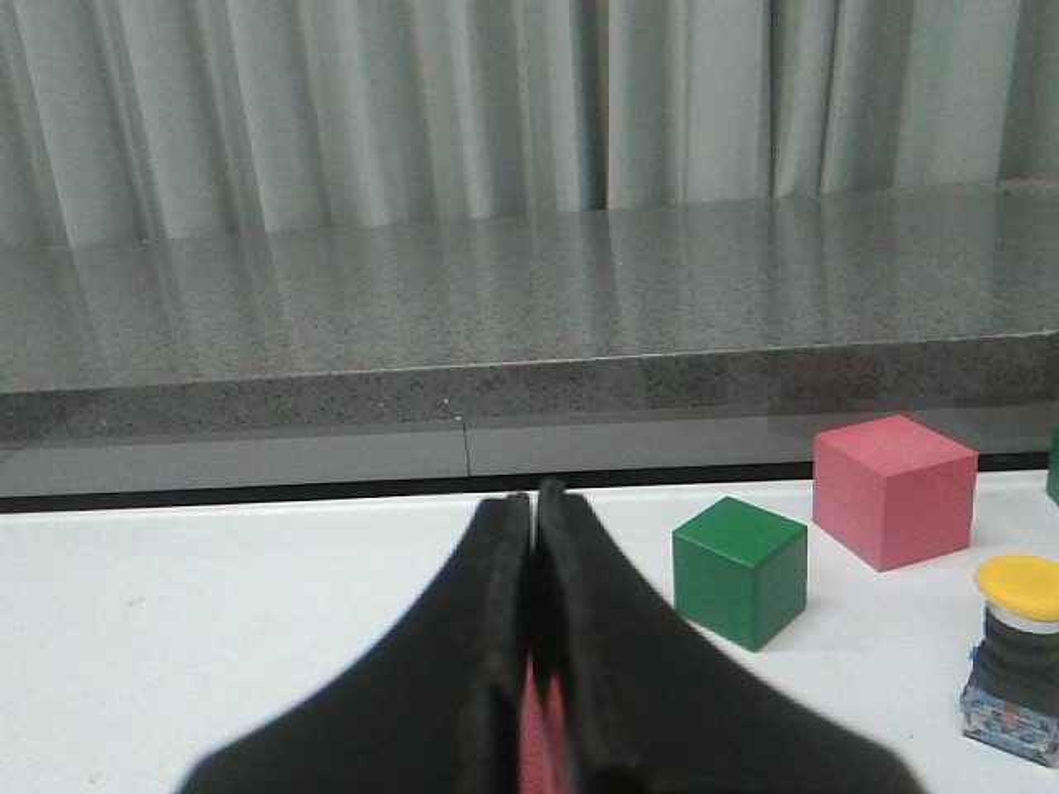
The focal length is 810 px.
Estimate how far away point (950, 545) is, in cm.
46.3
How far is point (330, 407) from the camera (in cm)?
56.6
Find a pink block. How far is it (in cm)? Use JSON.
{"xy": [891, 480], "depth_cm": 43.6}
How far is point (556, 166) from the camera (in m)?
1.152
